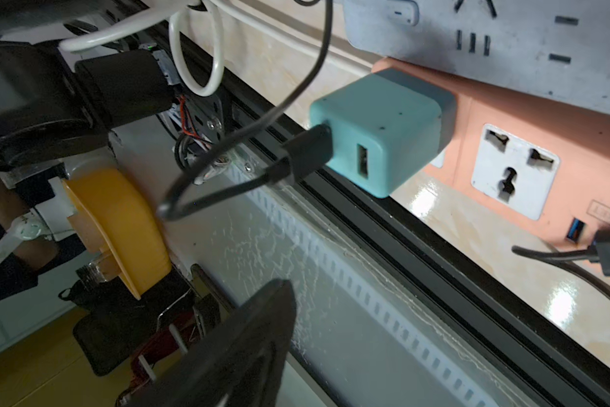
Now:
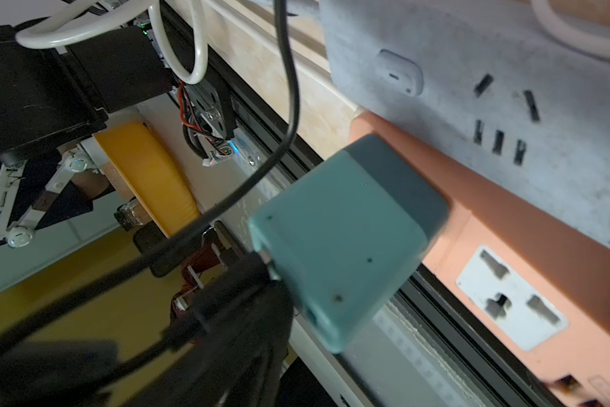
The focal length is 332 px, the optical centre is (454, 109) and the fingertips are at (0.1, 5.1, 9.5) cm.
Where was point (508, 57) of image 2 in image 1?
out of view
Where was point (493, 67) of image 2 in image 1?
out of view
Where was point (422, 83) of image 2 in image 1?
[418, 13]
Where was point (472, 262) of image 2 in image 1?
[481, 150]
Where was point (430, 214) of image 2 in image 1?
[443, 97]
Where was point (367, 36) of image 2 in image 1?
out of view
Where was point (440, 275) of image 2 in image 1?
[455, 188]
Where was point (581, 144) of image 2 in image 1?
[523, 24]
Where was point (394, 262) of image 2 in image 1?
[419, 121]
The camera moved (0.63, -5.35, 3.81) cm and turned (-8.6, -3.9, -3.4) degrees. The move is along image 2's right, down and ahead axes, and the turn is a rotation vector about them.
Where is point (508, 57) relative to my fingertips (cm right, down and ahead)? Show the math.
In image 1: out of view, so can't triangulate
Estimated depth ≈ 8.0 cm
Right of the camera = (x − centre x) × depth ÷ focal length = (508 − 454) × 8.0 ÷ 332 = 1.3 cm
Down from the camera = (y − centre y) × depth ÷ focal length = (57 − 109) × 8.0 ÷ 332 = -1.3 cm
From the fingertips = (right, down, depth) − fingertips = (1.3, -1.3, 8.0) − (0.1, 5.1, 9.5) = (1.2, -6.4, -1.5) cm
Would the fingertips close on that exact spot? no
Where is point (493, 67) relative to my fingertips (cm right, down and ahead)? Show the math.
In image 1: out of view, so can't triangulate
Estimated depth ≈ 8.3 cm
Right of the camera = (x − centre x) × depth ÷ focal length = (493 − 454) × 8.3 ÷ 332 = 1.0 cm
Down from the camera = (y − centre y) × depth ÷ focal length = (67 − 109) × 8.3 ÷ 332 = -1.1 cm
From the fingertips = (right, down, depth) − fingertips = (1.0, -1.1, 8.3) − (0.1, 5.1, 9.5) = (0.9, -6.2, -1.2) cm
Would the fingertips close on that exact spot? no
